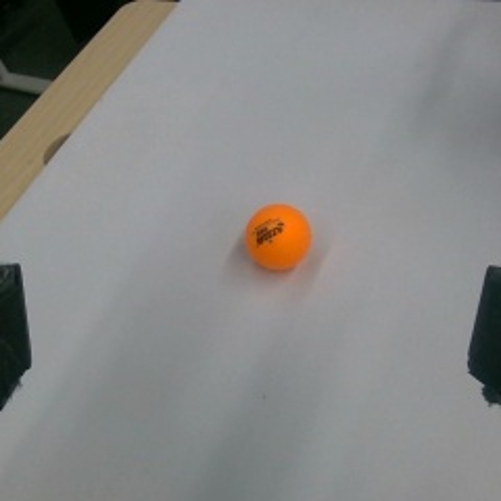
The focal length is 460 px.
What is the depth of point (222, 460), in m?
0.24
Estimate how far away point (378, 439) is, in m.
0.23
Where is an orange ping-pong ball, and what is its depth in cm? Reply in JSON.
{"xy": [278, 228], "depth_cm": 26.4}
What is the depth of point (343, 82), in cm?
37.6
